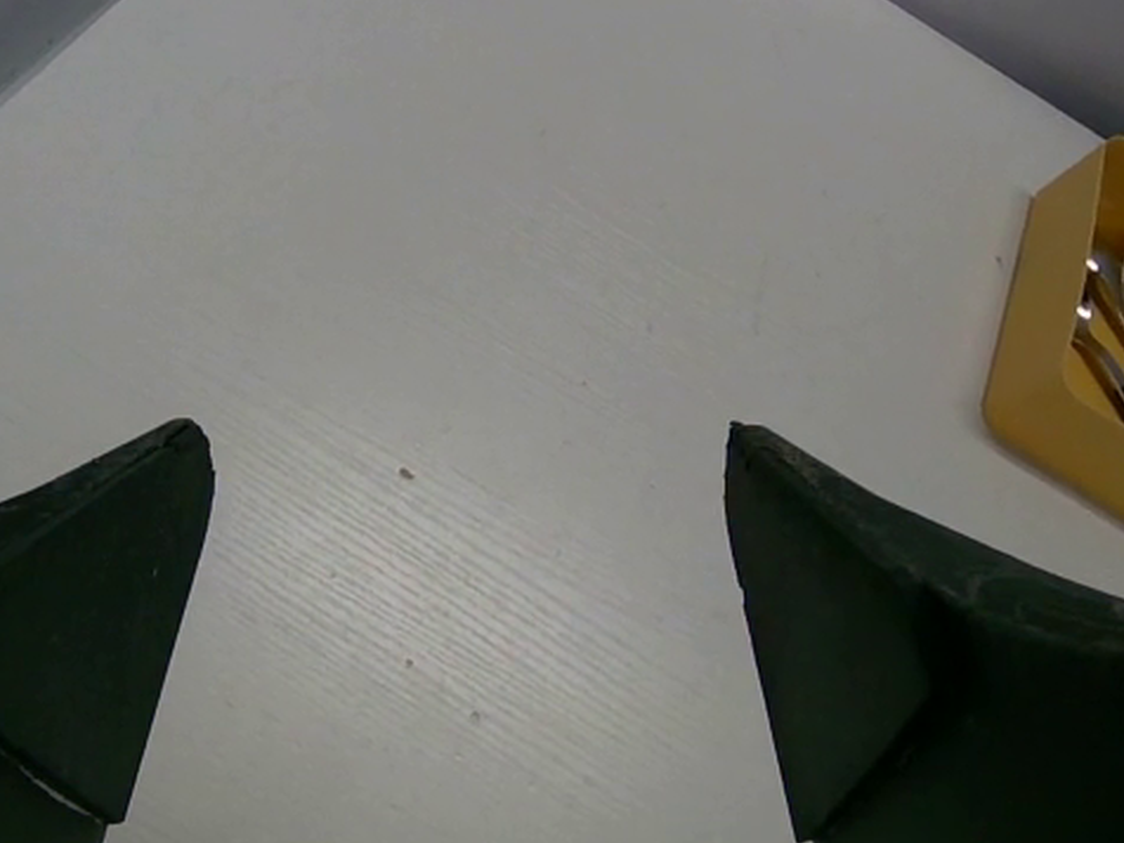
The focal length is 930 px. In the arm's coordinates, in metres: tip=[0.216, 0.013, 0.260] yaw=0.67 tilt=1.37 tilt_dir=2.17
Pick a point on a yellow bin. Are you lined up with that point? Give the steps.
Yellow bin: at (1047, 412)
Where the gripper would land if lowered straight down: (282, 662)
Error right in the image ≈ 0.378 m
Error up in the image ≈ 0.136 m
Image right, in the arm's axes = (cos(yaw), sin(yaw)) = (cos(0.67), sin(0.67)) = (0.784, 0.621)
Image up, in the arm's axes = (-sin(yaw), cos(yaw)) = (-0.621, 0.784)
Move = error right × image right + error up × image up = 0.378 × (0.784, 0.621) + 0.136 × (-0.621, 0.784) = (0.212, 0.341) m
Target = tip + move = (0.216, 0.013) + (0.212, 0.341) = (0.428, 0.354) m
Distance to move = √(0.212² + 0.341²) = 0.402 m
Lined up (within 0.02 m)? 0.402 ≥ 0.02, so no
